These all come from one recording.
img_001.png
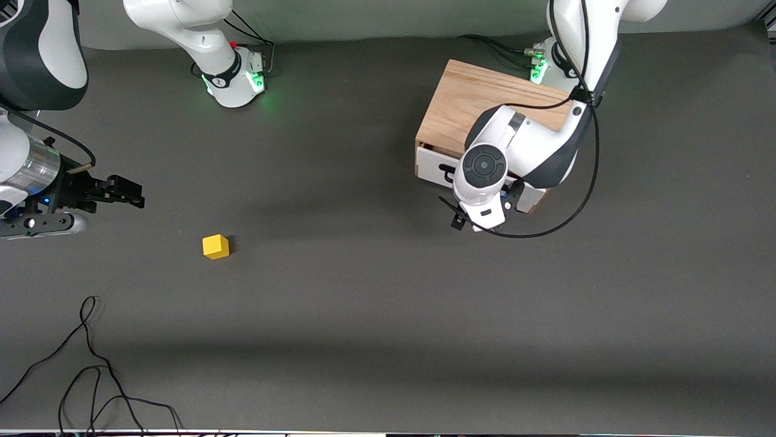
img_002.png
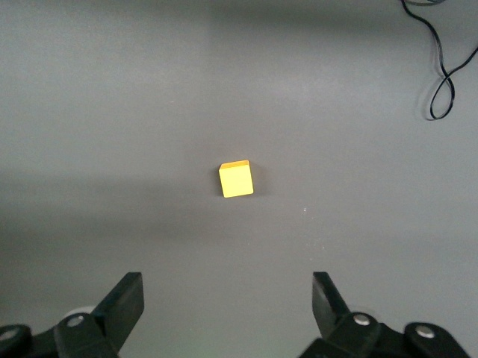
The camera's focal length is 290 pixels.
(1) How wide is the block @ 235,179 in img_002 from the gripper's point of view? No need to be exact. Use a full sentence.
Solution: For the block @ 235,179 in img_002, the width is 5 cm.
